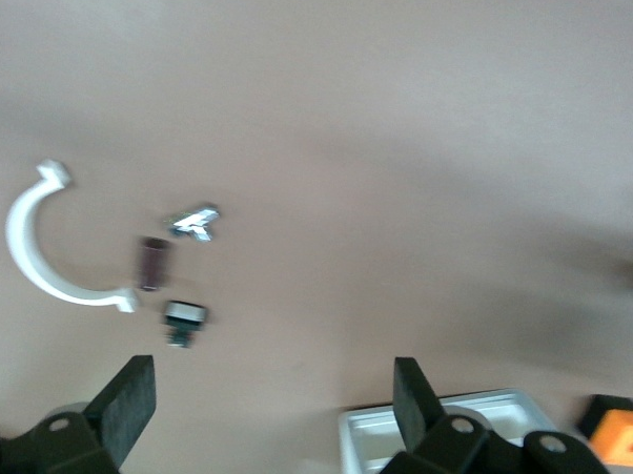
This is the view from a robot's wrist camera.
Relative to my fingers, the white curved clip @ x=21, y=242 is on my left.
The up/down move of the end effector in its own frame that lines it up with the white curved clip @ x=21, y=242 is 17 mm up.
Measured along the approach axis, the fingertips are short of the white curved clip @ x=21, y=242 by 309 mm.
